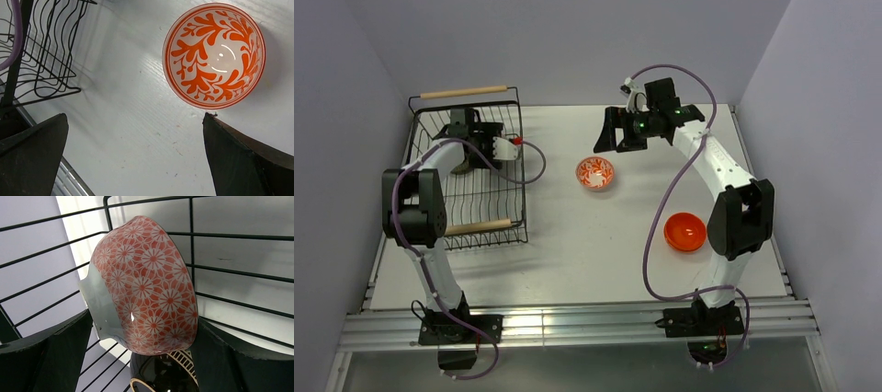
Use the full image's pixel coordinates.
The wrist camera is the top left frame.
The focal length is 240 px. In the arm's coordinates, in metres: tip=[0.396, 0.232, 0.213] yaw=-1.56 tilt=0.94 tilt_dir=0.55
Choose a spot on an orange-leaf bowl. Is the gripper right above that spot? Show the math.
Orange-leaf bowl: pixel (214, 55)
Spot straight below the gripper: (218, 93)
Offset right in the picture ≈ -0.013 m
Offset up in the picture ≈ 0.045 m
Picture right, in the arm's axes = (cos(yaw), sin(yaw)) = (cos(-1.56), sin(-1.56)) = (0.011, -1.000)
Picture up, in the arm's axes = (-sin(yaw), cos(yaw)) = (1.000, 0.011)
Move = offset right × picture right + offset up × picture up = -0.013 × (0.011, -1.000) + 0.045 × (1.000, 0.011) = (0.045, 0.013) m
Goal = tip + move = (0.396, 0.232) + (0.045, 0.013) = (0.441, 0.245) m
Distance to move = √(0.045² + 0.013²) = 0.047 m
Lined up (within 0.02 m)? 0.047 ≥ 0.02, so no
